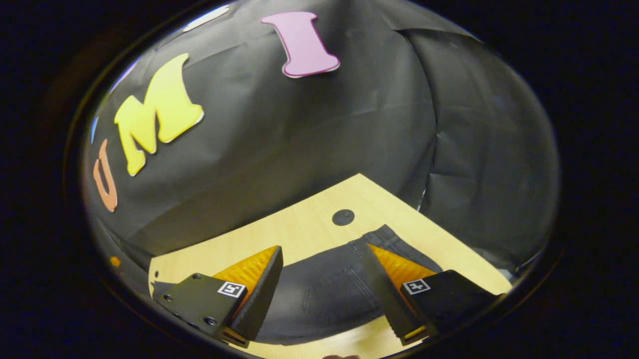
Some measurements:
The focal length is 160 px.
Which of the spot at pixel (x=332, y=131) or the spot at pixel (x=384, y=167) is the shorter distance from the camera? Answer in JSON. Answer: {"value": "spot at pixel (x=332, y=131)"}
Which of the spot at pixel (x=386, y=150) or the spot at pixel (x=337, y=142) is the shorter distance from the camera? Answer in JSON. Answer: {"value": "spot at pixel (x=337, y=142)"}
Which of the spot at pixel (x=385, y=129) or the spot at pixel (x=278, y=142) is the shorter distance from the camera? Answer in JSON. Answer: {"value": "spot at pixel (x=278, y=142)"}
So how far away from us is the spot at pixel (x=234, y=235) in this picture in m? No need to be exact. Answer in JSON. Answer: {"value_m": 0.41}
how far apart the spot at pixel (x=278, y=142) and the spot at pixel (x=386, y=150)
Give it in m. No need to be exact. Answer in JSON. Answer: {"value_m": 0.36}
